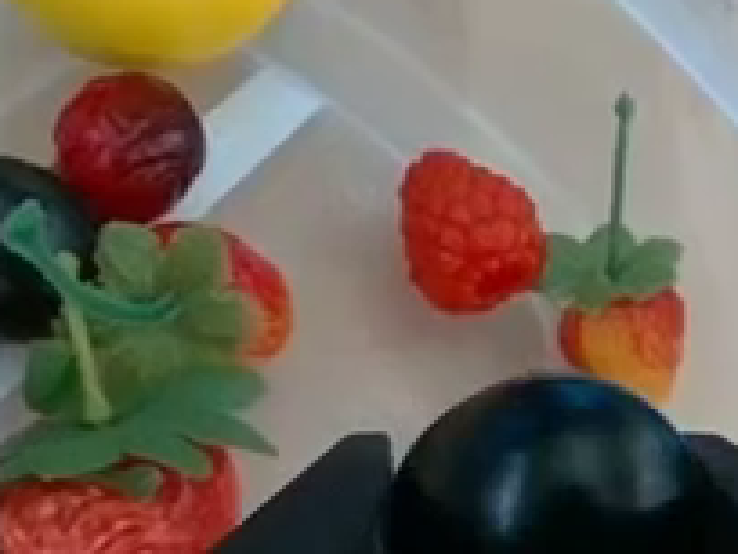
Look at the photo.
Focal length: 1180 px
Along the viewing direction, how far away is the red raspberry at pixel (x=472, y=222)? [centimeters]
I'd estimate 18.5cm.
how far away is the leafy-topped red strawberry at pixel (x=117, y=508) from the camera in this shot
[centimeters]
About 14.1cm.
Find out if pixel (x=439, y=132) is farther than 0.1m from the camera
yes
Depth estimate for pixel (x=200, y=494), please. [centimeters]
Looks like 14.6cm.
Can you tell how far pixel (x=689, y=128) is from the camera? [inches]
Approximately 9.7in.
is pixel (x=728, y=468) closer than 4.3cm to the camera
no
